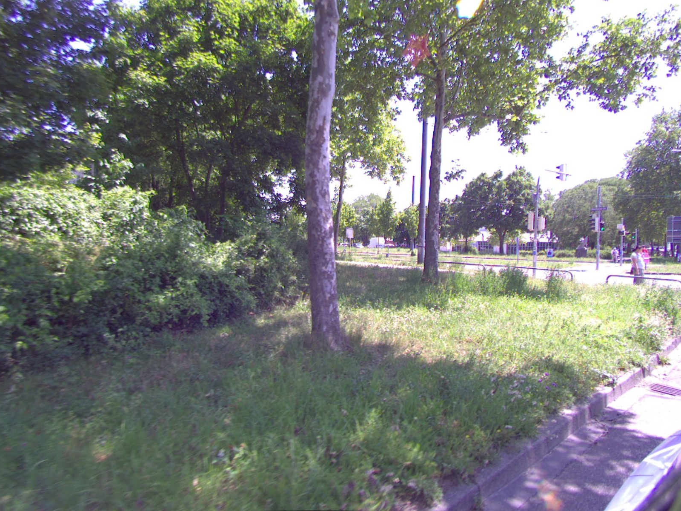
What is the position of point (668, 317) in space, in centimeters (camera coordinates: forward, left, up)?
(730, -542, -98)

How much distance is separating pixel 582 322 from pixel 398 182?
82.0 feet

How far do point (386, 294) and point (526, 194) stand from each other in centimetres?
5421

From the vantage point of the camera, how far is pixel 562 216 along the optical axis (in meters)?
80.9

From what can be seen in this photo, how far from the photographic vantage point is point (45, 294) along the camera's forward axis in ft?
14.9

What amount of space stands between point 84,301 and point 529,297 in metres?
9.45

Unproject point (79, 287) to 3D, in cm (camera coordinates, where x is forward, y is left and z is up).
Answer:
(464, 295, -35)

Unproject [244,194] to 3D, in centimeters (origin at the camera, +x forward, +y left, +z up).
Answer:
(1590, 368, 224)

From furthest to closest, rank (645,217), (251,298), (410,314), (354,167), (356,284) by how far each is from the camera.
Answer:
(645,217) → (354,167) → (356,284) → (410,314) → (251,298)

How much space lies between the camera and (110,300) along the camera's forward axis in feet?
16.6

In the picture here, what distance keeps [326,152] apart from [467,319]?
152 inches

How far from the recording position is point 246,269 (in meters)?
7.83

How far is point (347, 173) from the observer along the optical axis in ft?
103

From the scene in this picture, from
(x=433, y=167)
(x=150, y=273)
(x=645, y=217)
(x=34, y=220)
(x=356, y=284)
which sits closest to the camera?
(x=150, y=273)

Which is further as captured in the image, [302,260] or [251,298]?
[302,260]

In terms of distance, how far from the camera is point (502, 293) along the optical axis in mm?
9848

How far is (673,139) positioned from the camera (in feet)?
172

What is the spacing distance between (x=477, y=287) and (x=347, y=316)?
3.90m

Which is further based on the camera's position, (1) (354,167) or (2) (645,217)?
(2) (645,217)

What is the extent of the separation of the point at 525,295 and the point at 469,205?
177 feet

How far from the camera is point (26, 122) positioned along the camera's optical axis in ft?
15.0

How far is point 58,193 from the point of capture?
9162 mm
